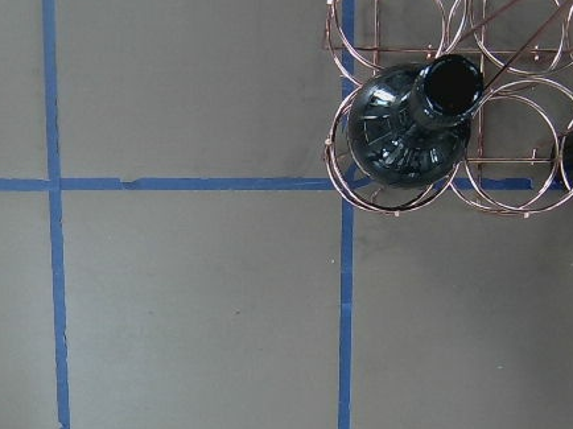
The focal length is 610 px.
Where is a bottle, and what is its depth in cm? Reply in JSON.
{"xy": [412, 110], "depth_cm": 27.9}
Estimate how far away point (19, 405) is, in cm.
53.2
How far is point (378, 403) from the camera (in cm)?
53.4
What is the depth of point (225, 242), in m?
0.52
